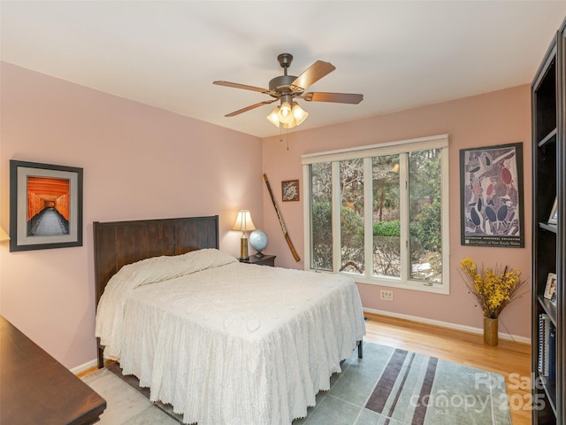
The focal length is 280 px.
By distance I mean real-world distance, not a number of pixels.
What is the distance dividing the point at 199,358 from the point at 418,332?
2.55 metres

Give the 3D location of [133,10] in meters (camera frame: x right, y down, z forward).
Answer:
(-0.87, -1.19, 1.63)

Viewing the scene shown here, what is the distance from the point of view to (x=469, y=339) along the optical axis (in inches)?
116

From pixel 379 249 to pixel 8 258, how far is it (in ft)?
12.4

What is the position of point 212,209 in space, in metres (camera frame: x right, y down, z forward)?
(-0.96, -0.04, 3.80)

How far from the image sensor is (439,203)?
326 centimetres

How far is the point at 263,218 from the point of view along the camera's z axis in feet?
15.4

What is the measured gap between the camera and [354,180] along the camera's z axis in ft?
12.8

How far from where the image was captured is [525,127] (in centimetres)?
277

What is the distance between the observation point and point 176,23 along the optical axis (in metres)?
1.76

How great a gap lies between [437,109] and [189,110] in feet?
9.50

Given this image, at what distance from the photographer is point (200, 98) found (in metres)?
2.94

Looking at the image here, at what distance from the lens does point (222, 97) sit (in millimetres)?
2918

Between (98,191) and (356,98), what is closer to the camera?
(356,98)

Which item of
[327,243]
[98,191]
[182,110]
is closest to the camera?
[98,191]

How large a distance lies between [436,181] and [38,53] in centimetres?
391

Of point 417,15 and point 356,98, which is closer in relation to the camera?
point 417,15

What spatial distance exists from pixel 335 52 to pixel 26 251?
289cm

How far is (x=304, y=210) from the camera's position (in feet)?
14.0

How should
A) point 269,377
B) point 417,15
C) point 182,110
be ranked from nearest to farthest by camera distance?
point 269,377, point 417,15, point 182,110

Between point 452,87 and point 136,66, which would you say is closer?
point 136,66

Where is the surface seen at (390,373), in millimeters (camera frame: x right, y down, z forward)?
(922, 1377, 2381)

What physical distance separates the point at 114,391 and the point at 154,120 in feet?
8.56
